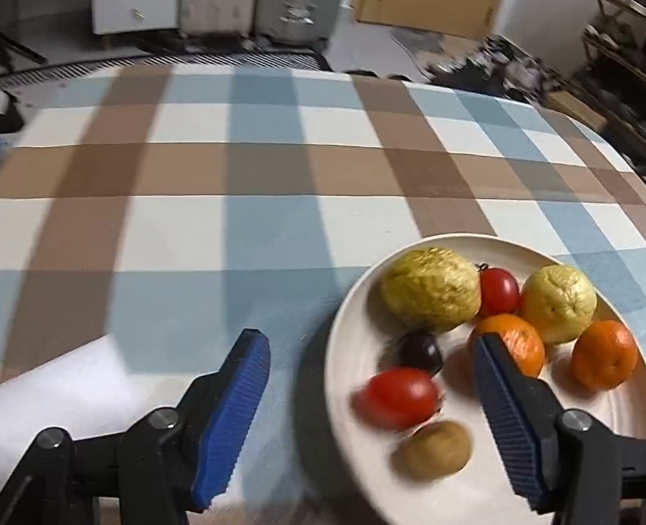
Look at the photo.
* **the spot at pixel (575, 178) depth (from camera):** 39.0cm
* **3D distance between the spot at pixel (300, 261) and the spot at pixel (99, 59):** 178.3cm
* **depth reading for the spot at pixel (594, 91):** 151.0cm
* **the spot at pixel (382, 402) depth:** 18.4cm
